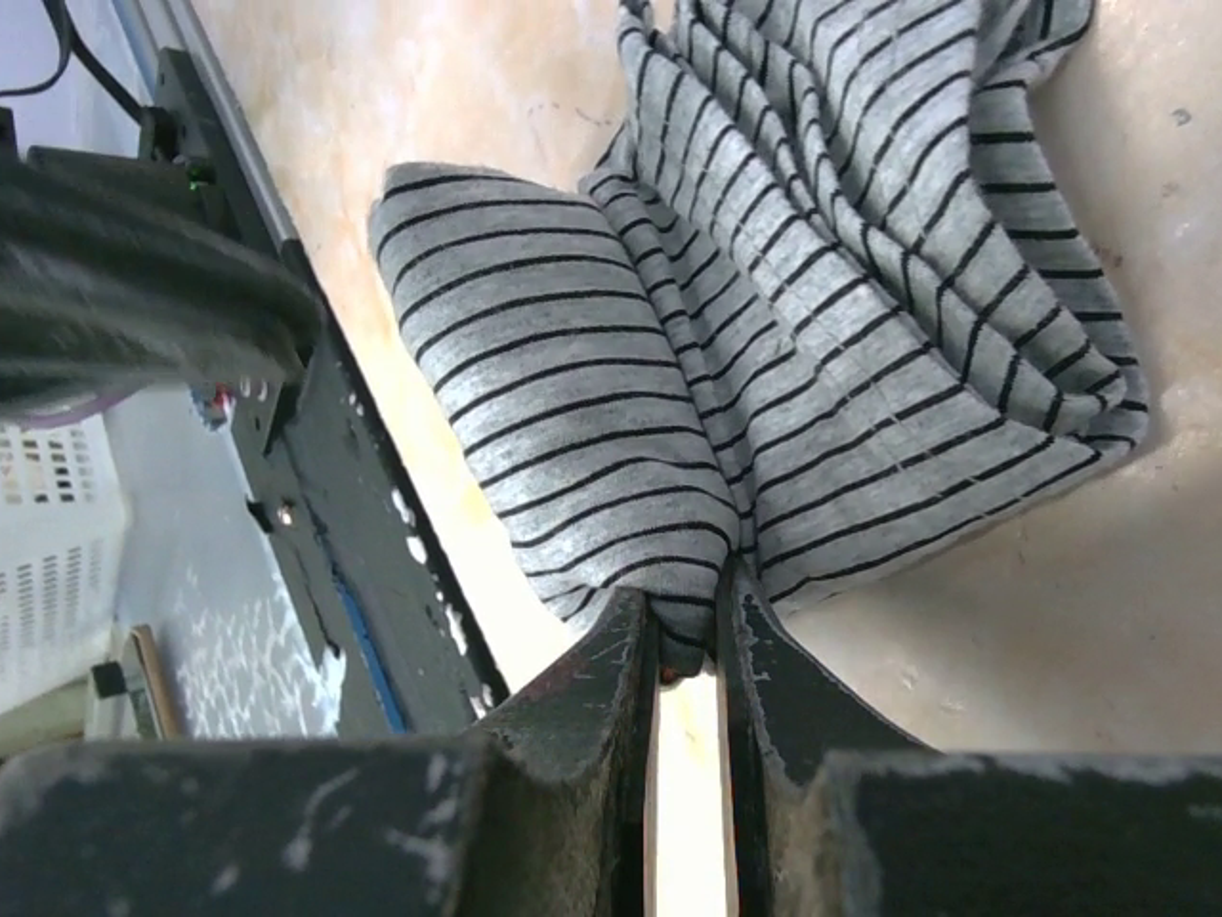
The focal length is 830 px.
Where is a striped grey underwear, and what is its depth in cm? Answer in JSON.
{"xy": [772, 352], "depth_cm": 14.0}
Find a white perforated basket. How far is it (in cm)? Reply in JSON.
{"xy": [20, 497], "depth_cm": 53.4}
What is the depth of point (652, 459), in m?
0.134
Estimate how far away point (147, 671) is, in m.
0.554
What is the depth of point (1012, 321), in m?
0.112
